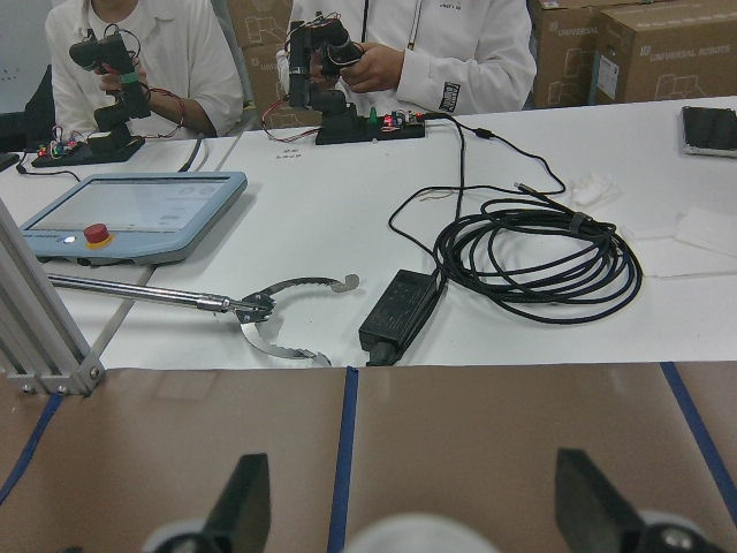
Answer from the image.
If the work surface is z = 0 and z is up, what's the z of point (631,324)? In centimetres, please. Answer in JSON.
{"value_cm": 0.0}
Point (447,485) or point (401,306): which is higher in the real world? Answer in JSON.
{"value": "point (447,485)"}
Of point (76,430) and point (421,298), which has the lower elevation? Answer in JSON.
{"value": "point (421,298)"}
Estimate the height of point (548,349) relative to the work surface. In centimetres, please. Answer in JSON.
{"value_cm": 0.0}
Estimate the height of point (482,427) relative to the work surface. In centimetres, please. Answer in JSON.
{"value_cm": 7.8}
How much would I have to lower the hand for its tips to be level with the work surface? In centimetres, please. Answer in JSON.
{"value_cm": 25.8}
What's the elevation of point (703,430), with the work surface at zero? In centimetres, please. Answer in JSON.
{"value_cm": 7.8}
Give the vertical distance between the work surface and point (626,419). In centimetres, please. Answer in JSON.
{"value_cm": 7.8}
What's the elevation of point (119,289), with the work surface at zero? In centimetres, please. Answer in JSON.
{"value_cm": 3.8}
